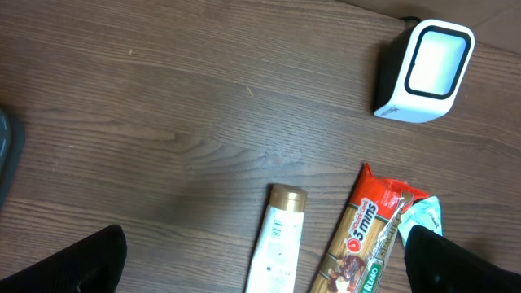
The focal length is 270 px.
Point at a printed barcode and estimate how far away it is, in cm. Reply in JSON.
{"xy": [278, 224], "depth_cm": 34.2}
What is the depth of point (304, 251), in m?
0.384
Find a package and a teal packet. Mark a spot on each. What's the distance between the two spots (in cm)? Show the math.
Package: at (384, 196), depth ≈ 36.1 cm
Teal packet: at (422, 215), depth ≈ 37.8 cm
Offset across the image ≈ 7.0 cm
Depth offset = 37.8 - 36.1 = 1.7 cm
Distance = √(offset across the image² + depth offset²) = √(7.0² + 1.7²) = 7.2 cm
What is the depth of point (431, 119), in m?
0.380
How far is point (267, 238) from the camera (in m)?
0.347
